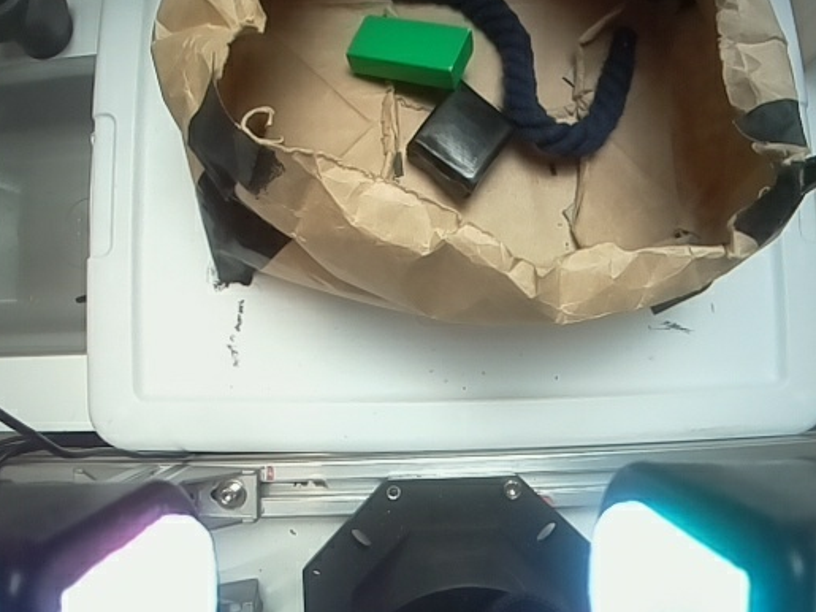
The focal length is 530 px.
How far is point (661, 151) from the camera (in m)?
0.29
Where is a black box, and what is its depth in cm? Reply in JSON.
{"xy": [461, 145], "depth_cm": 27.0}
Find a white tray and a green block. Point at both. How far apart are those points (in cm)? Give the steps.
White tray: pixel (458, 370), depth ≈ 28.4 cm
Green block: pixel (408, 51), depth ≈ 26.9 cm
Offset across the image ≈ 17.0 cm
Depth offset = 28.4 - 26.9 = 1.5 cm
Distance = √(offset across the image² + depth offset²) = √(17.0² + 1.5²) = 17.1 cm
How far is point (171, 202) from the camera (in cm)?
29.5
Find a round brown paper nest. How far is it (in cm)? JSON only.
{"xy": [427, 265], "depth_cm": 17.9}
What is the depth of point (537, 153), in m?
0.29
